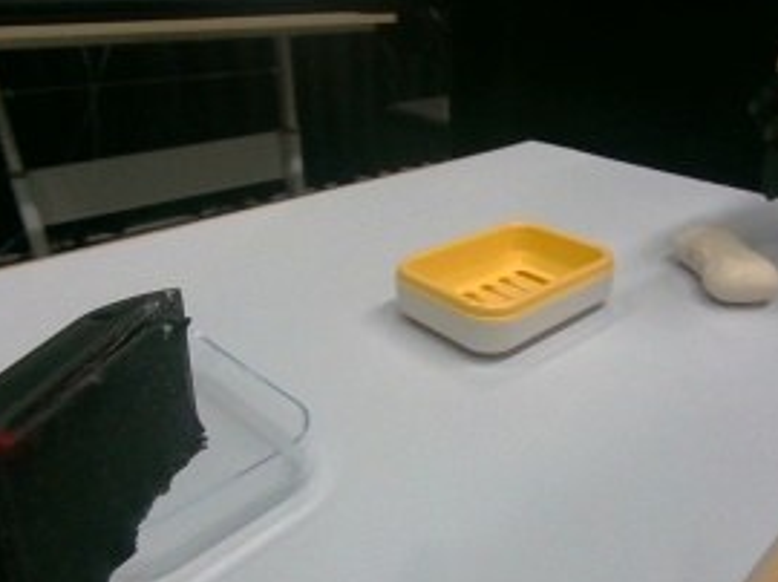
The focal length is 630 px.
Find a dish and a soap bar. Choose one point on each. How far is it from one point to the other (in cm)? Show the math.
Dish: pixel (502, 283), depth ≈ 42.8 cm
Soap bar: pixel (730, 260), depth ≈ 41.7 cm
Gap in the image plane ≈ 15.2 cm
Depth gap = 42.8 - 41.7 = 1.1 cm
Straight-line distance = sqrt(gap in the image plane^2 + depth gap^2) = sqrt(15.2^2 + 1.1^2) = 15.2 cm
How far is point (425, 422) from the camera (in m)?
0.31
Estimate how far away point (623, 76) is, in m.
1.02
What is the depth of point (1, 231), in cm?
169.4
